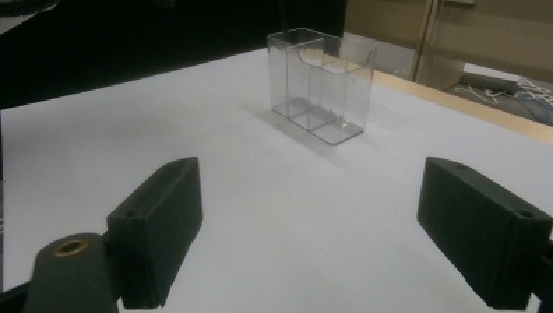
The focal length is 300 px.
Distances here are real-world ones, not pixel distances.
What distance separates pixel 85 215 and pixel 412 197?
29.6 centimetres

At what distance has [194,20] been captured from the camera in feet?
3.026

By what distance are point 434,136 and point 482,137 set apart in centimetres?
5.5

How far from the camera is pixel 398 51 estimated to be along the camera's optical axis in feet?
6.913

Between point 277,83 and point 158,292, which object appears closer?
point 158,292

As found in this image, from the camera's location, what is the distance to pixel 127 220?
6.5 centimetres

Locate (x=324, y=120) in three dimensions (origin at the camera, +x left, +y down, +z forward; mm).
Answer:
(-54, -40, 338)

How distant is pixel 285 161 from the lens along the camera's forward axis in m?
0.328

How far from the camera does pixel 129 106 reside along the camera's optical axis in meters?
0.445

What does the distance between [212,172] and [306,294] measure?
0.160 m

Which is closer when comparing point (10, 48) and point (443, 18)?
point (10, 48)

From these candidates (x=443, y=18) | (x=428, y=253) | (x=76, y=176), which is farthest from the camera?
(x=443, y=18)

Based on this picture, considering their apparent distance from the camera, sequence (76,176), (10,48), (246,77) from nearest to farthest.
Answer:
(76,176) < (246,77) < (10,48)

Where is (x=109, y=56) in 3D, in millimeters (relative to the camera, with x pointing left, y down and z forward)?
(456, -274, 832)

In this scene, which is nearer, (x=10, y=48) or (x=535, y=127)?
(x=535, y=127)

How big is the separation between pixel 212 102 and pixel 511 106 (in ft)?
6.716

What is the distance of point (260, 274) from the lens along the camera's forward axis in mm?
219

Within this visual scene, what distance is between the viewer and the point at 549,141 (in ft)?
1.223

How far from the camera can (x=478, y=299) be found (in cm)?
19.7

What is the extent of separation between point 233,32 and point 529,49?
1.291m

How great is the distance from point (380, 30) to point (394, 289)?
6.059 feet

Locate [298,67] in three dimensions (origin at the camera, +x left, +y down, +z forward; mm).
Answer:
(-25, -100, 342)

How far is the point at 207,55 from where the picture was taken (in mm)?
1003
